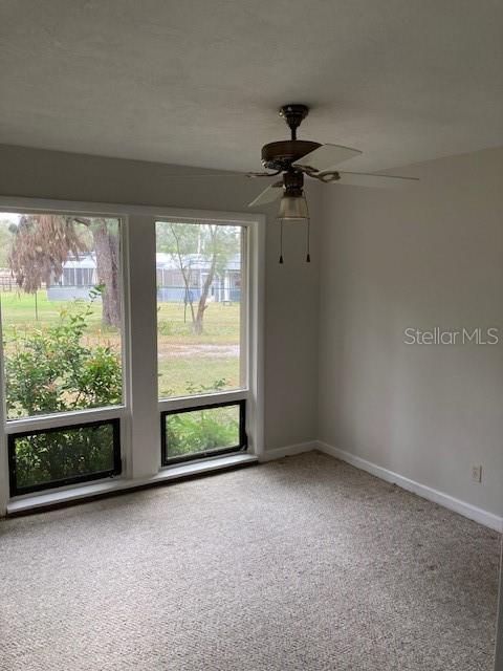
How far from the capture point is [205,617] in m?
2.43

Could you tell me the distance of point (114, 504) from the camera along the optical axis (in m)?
3.59

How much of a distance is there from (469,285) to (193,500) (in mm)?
2377

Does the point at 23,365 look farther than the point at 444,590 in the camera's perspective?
Yes

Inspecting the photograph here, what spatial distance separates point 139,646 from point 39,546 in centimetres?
112

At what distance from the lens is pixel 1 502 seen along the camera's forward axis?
11.1 feet

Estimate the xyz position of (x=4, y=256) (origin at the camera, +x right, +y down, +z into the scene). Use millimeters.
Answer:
(-1609, -516, 3381)

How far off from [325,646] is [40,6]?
8.44ft

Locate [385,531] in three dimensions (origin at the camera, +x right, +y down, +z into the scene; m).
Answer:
(0.83, 1.22, 3.23)

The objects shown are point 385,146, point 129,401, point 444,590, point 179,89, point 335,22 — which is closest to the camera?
point 335,22

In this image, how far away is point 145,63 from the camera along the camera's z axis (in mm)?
1871

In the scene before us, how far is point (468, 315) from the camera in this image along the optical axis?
3.38 m

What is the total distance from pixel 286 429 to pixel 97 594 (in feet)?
7.50

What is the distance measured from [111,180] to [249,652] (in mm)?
2917

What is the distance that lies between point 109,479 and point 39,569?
1.06 metres

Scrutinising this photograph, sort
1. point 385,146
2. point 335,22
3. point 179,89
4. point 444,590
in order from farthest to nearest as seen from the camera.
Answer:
point 385,146 > point 444,590 > point 179,89 > point 335,22

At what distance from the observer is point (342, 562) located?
9.49 feet

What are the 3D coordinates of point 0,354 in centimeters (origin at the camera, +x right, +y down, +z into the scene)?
(-161, 12, 332)

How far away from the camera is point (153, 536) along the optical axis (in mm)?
3158

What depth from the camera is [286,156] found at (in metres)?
2.25

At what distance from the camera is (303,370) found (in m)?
4.58

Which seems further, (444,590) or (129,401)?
(129,401)
